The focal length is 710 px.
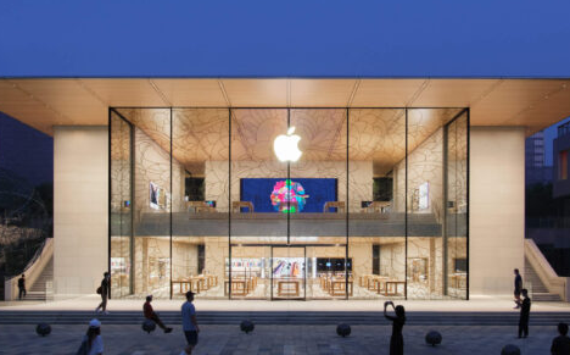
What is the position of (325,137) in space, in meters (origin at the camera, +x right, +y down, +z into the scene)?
(1.77, -1.75, 30.57)

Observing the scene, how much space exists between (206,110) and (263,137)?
3642 millimetres

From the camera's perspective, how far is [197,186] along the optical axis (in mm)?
38830

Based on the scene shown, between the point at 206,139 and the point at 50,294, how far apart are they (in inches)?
354

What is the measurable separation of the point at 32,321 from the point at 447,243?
15896mm

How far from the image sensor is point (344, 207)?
34360 mm

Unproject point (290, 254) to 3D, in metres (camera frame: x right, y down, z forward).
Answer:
(0.24, 3.28, 30.37)

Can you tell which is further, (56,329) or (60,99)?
(60,99)

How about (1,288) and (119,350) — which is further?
(1,288)

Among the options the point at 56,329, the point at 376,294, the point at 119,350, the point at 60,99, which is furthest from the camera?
the point at 376,294

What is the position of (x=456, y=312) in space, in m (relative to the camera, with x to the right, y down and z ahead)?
(5.40, 4.26, 22.44)

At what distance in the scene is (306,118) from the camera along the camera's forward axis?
28.0m

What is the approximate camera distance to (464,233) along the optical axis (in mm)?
27612

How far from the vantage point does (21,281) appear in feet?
91.8

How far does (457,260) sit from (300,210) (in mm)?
8348

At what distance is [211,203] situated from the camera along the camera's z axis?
33.0 meters

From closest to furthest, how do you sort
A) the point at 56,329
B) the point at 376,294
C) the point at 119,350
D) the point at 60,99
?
the point at 119,350, the point at 56,329, the point at 60,99, the point at 376,294

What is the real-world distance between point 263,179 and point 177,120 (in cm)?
790

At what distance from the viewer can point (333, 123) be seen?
93.9 ft

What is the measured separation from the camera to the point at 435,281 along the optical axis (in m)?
29.6

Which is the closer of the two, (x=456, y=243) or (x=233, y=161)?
(x=456, y=243)

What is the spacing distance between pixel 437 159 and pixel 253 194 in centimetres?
974

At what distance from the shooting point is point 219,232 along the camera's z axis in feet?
91.6
